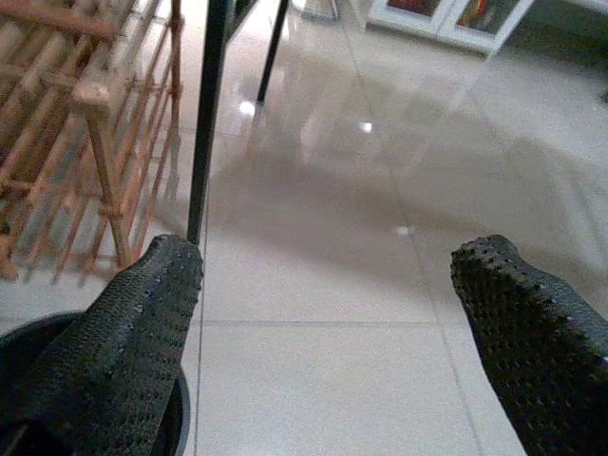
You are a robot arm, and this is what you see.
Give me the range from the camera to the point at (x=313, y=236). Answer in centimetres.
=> around 92.8 centimetres
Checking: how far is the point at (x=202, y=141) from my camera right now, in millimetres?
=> around 589 millimetres
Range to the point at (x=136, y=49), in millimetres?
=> around 471 millimetres
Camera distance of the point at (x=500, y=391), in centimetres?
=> around 8.0 centimetres
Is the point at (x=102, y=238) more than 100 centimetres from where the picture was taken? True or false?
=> false
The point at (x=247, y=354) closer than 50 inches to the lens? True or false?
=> true
